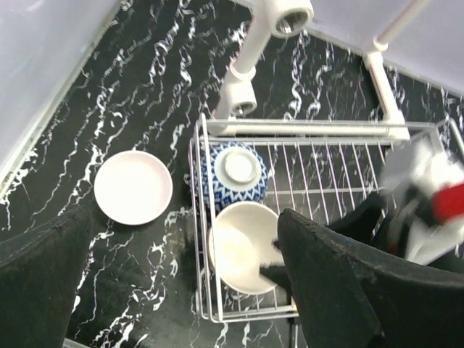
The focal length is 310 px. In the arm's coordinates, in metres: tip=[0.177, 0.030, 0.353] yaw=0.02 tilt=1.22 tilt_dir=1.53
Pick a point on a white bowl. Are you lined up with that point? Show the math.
White bowl: at (132, 186)
Going straight down, the gripper lands at: (148, 264)
Offset right in the image ≈ -0.030 m
Offset up in the image ≈ 0.117 m
Image right, in the arm's axes = (cos(yaw), sin(yaw)) = (cos(0.02), sin(0.02)) = (1.000, 0.020)
Image up, in the arm's axes = (-sin(yaw), cos(yaw)) = (-0.020, 1.000)
Move = offset right * image right + offset up * image up = -0.030 * (1.000, 0.020) + 0.117 * (-0.020, 1.000) = (-0.032, 0.116) m
Target = tip + move = (0.177, 0.030) + (-0.032, 0.116) = (0.145, 0.146) m
Distance to move = sqrt((-0.032)^2 + 0.116^2) = 0.120 m
Lined up (within 0.02 m)? 0.120 >= 0.02, so no
